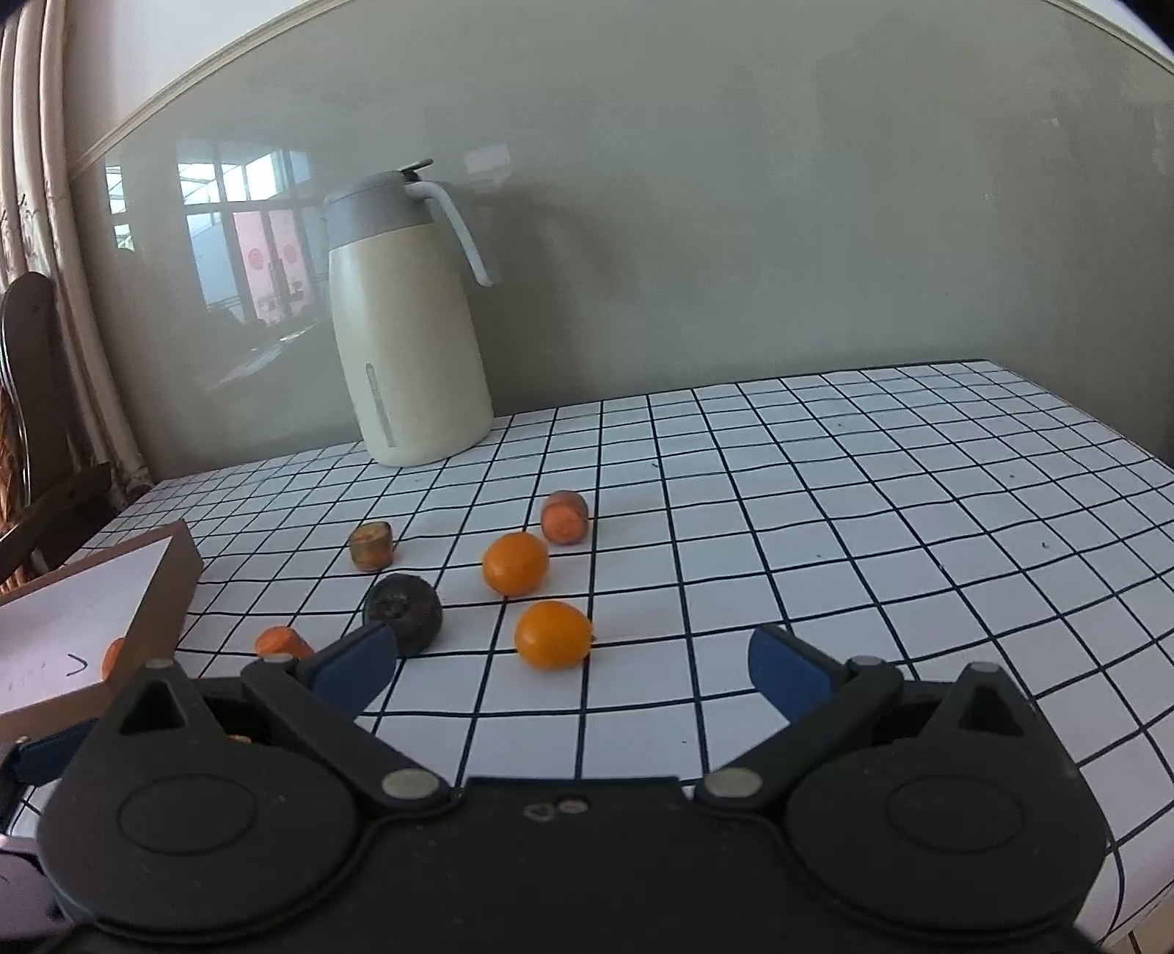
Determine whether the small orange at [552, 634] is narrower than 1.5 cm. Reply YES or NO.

NO

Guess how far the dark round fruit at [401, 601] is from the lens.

Roughly 26.0 cm from the viewpoint.

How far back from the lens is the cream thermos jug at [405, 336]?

Maybe 44.1 cm.

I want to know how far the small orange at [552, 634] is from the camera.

Its depth is about 22.8 cm.

